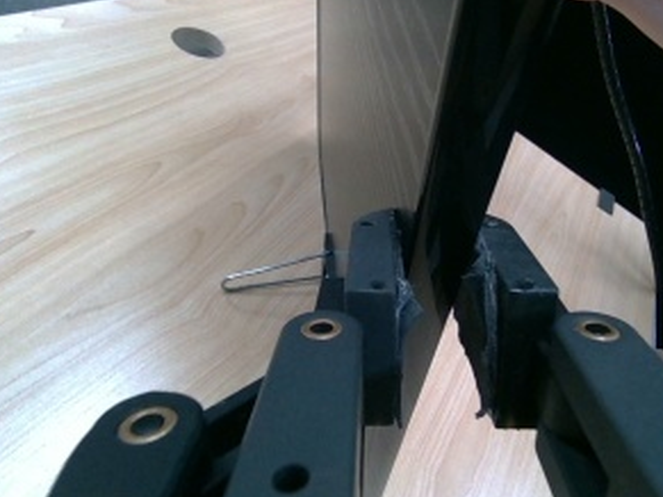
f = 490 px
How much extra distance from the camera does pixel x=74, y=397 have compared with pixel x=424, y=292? Something like 15.2 centimeters.
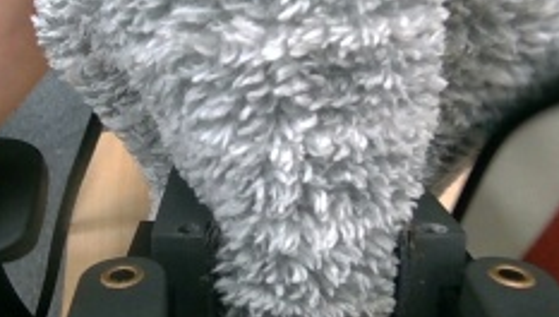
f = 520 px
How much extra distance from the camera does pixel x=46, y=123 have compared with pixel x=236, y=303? Something like 118.2 centimeters.
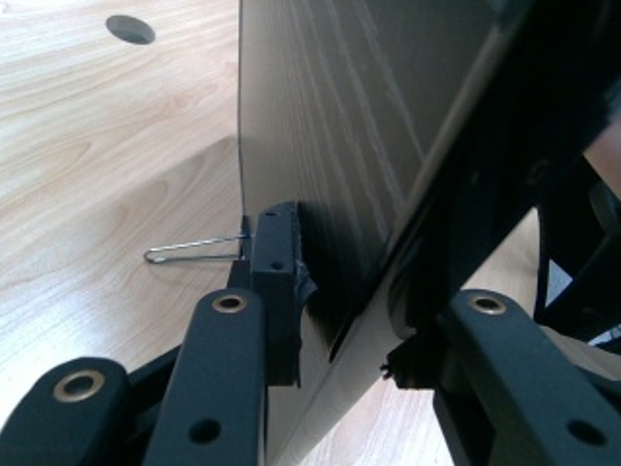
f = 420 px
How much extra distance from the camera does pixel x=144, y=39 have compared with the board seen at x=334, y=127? Something like 33.7 centimeters.
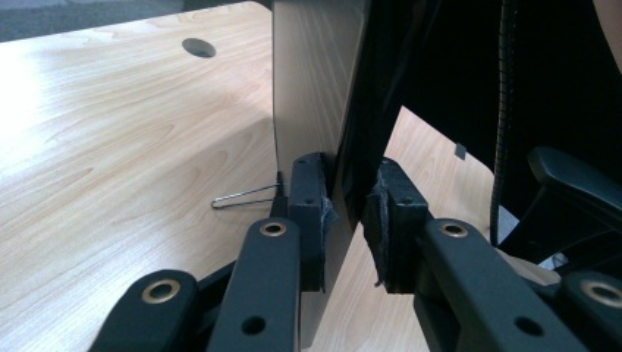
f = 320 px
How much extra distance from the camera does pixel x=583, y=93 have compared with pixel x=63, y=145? Something like 32.8 centimeters.
